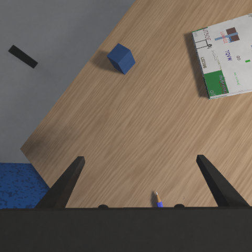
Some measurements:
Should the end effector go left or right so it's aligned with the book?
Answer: Hmm, right.
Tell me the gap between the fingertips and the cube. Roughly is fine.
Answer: approx 241 mm
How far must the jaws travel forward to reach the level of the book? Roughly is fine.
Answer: 189 mm in the pointing direction.
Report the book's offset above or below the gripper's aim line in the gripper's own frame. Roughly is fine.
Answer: I'd say 76 mm up.
